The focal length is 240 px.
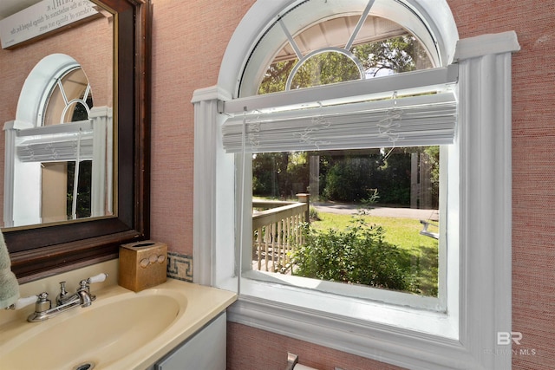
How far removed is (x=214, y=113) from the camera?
1033 millimetres

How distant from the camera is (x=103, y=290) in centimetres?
98

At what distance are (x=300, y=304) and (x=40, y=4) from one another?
148cm

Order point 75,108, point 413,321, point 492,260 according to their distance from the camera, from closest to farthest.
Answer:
point 492,260 → point 413,321 → point 75,108

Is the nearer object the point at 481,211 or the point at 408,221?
the point at 481,211

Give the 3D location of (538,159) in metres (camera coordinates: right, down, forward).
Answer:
(0.70, -0.07, 0.65)

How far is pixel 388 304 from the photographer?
92 cm

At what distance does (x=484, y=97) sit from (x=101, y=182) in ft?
4.50

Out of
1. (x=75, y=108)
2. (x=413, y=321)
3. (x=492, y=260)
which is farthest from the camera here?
(x=75, y=108)

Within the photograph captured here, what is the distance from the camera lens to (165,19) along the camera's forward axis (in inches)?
45.2

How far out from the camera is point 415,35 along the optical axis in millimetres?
926

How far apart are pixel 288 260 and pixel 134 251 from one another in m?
0.65

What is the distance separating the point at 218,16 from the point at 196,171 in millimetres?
662

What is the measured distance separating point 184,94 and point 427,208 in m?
1.12

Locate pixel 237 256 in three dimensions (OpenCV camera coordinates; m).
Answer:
(-0.19, 0.34, 1.16)

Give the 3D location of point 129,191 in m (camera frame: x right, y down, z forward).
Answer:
(-0.67, 0.03, 1.10)

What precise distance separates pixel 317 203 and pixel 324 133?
1.02 ft

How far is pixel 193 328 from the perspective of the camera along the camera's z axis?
29.9 inches

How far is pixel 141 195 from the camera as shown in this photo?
1.13 metres

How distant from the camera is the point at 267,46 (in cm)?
113

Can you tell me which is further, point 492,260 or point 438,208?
point 438,208

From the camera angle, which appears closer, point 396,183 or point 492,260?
point 492,260

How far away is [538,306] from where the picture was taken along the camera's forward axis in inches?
25.6
